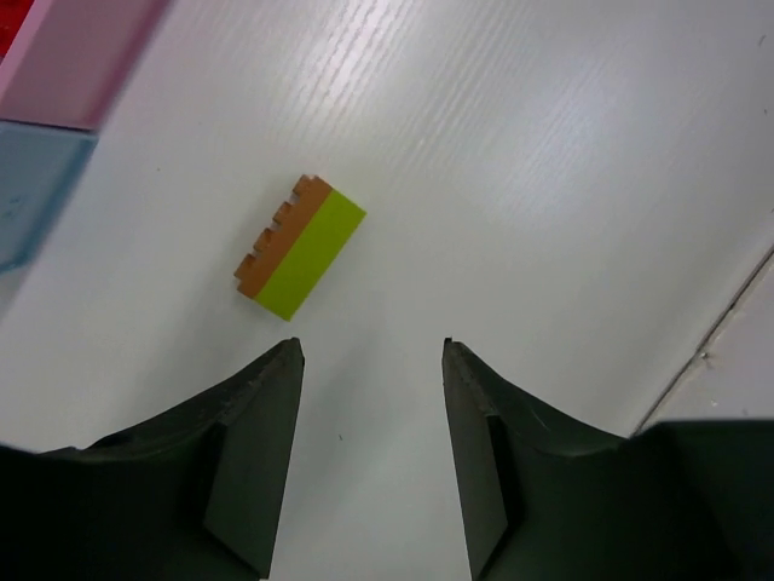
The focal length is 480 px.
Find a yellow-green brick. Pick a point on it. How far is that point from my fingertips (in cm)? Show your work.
Where the fingertips would meet: pixel (370, 350), depth ~ 14.9 cm
Yellow-green brick: pixel (336, 218), depth ~ 21.5 cm
Ahead = object depth - fingertip depth = 21.5 - 14.9 = 6.6 cm
Right of the fingertips ~ -1.8 cm
Down from the fingertips ~ -5.1 cm
Total distance = sqrt(ahead**2 + right**2 + down**2) = sqrt(6.6**2 + (-1.8)**2 + (-5.1)**2) = 8.5 cm
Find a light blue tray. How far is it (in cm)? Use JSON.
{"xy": [44, 160], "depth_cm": 18.8}
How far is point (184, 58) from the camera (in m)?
0.21
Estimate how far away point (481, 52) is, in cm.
23.5
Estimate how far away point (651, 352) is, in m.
0.29
